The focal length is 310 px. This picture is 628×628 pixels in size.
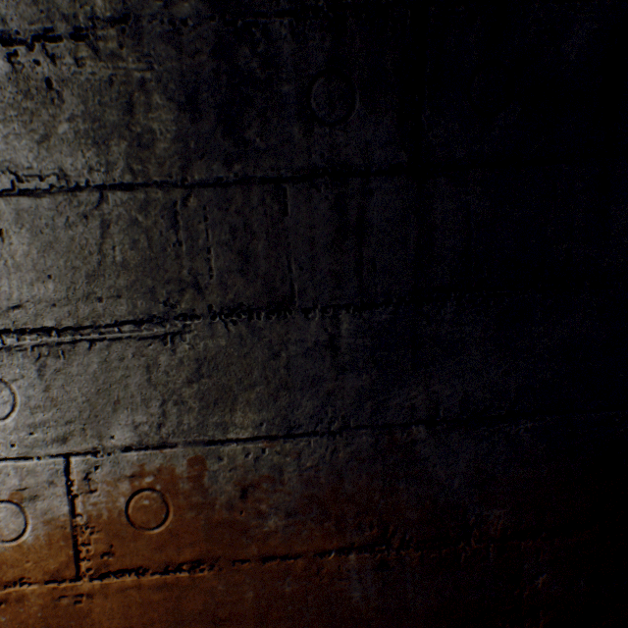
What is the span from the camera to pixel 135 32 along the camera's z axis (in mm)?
686

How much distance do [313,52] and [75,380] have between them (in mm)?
992

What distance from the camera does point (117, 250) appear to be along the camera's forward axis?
2.61ft

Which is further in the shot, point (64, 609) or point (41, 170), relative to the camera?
point (64, 609)

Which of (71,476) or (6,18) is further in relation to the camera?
(71,476)

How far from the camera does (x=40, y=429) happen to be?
82 cm

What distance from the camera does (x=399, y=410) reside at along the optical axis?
84 cm

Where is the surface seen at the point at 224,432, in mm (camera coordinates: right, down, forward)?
(-238, 313, 832)

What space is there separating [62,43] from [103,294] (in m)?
0.56

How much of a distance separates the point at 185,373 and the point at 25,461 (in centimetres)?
48

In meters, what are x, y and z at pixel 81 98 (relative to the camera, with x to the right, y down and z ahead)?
(-0.54, -0.50, 0.73)

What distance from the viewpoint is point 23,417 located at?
0.82 meters

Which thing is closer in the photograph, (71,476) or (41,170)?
(41,170)

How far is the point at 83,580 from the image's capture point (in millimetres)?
842

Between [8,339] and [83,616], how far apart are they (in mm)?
771

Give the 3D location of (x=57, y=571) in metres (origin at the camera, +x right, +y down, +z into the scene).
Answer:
(-0.69, 0.69, 0.84)

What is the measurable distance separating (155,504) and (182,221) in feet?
2.46

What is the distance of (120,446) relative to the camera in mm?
827

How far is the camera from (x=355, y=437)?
842mm

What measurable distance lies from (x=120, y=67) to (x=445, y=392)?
3.64ft

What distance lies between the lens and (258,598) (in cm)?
86
